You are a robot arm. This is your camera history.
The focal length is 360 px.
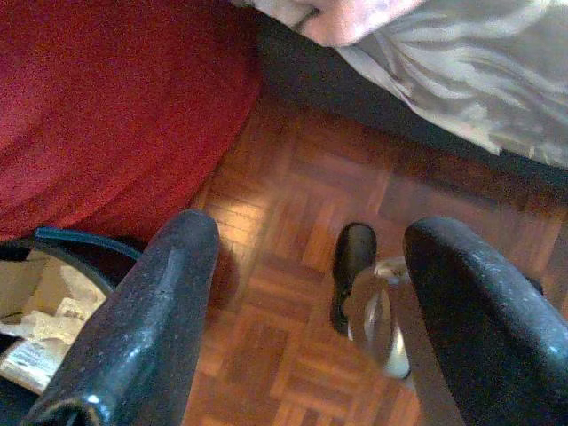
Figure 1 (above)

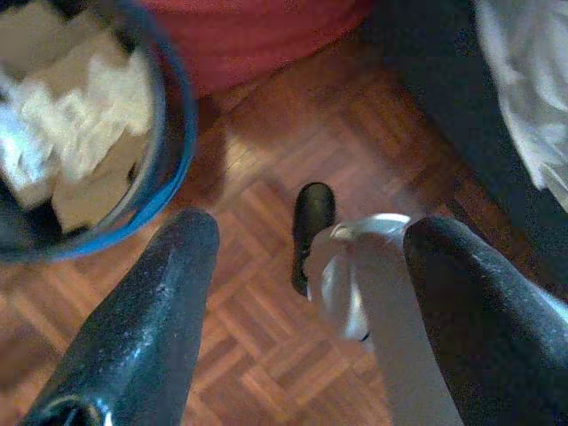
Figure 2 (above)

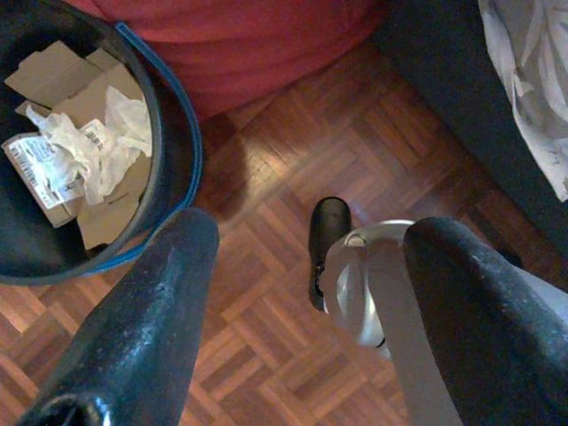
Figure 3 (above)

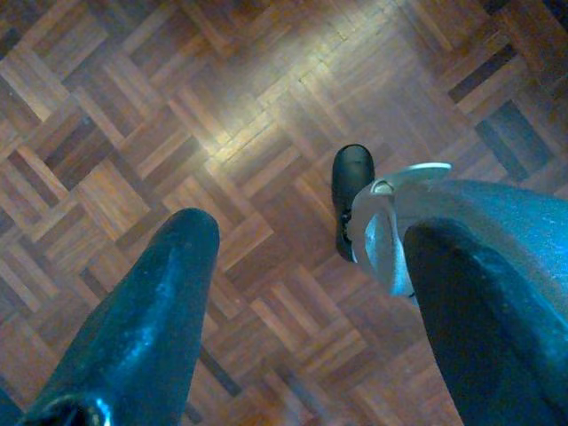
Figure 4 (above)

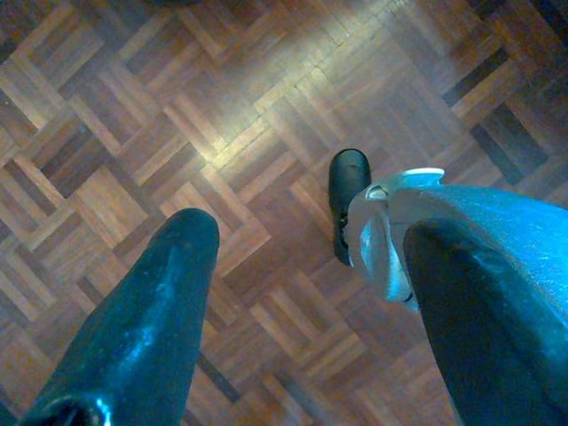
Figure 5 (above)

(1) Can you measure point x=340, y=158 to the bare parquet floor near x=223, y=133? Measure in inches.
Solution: 8 inches
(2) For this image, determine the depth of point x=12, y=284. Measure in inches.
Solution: 27 inches
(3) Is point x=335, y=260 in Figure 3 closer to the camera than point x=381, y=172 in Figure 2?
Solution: yes
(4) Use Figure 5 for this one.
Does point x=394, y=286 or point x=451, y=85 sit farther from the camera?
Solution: point x=451, y=85
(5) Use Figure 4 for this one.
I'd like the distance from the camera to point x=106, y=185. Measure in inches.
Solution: 26 inches
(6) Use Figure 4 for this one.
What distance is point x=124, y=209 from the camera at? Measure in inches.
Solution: 26 inches
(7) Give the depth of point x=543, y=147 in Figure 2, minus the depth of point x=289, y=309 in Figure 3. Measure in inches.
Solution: -9 inches
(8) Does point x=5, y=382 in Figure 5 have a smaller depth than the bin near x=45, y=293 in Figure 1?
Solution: no
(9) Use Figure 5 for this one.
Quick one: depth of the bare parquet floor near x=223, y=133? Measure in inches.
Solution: 25 inches
